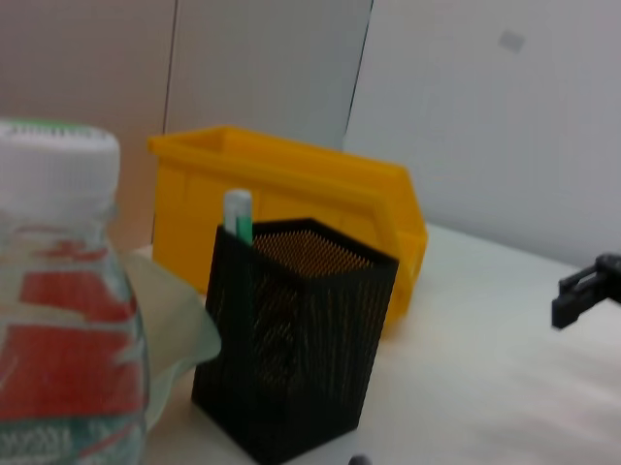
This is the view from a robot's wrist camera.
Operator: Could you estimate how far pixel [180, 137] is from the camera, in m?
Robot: 0.476
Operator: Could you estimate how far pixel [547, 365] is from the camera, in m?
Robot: 0.470
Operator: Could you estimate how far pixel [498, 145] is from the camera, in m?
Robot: 0.785
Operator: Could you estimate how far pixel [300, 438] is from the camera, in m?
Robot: 0.310
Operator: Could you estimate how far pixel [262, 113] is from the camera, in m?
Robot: 0.662
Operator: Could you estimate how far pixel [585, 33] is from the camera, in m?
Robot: 0.719
